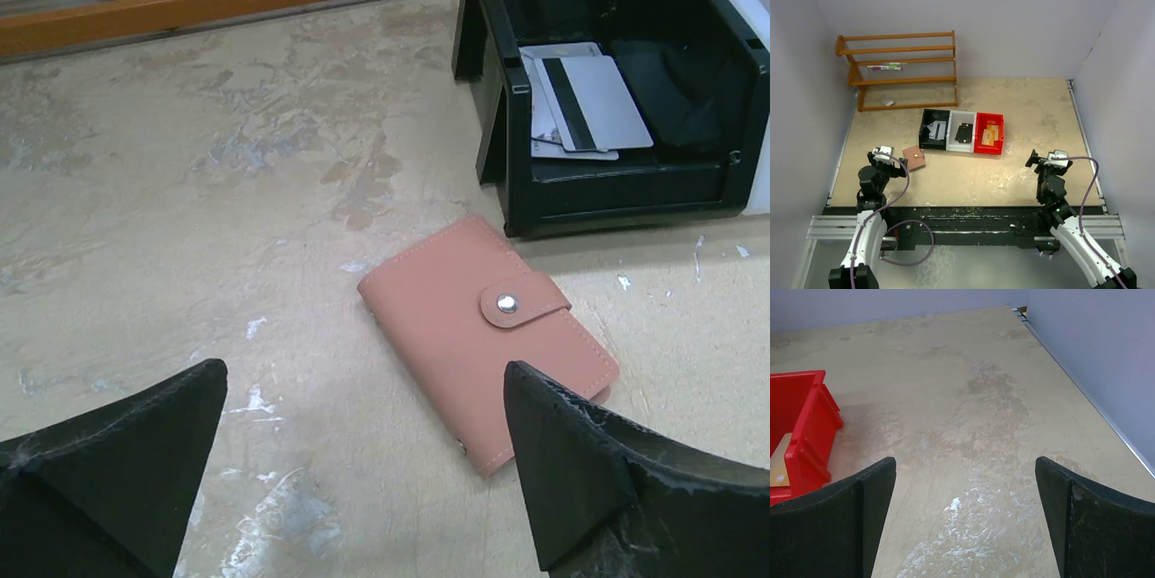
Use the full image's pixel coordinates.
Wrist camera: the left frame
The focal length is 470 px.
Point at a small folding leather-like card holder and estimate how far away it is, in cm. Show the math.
Position in the image: (489, 362)
Endpoints: (417, 381), (557, 287)
Apparent span = √((557 - 417)² + (381 - 287)²) = 169 px
True span ≈ 7.9 cm
Distance from the camera = focal length · true span / apparent span = 470 · 7.9 / 169 = 22.0 cm
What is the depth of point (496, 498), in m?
0.20
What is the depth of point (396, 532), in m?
0.19
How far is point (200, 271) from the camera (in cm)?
25.0
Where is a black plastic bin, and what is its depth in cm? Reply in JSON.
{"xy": [626, 191], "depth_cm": 22.3}
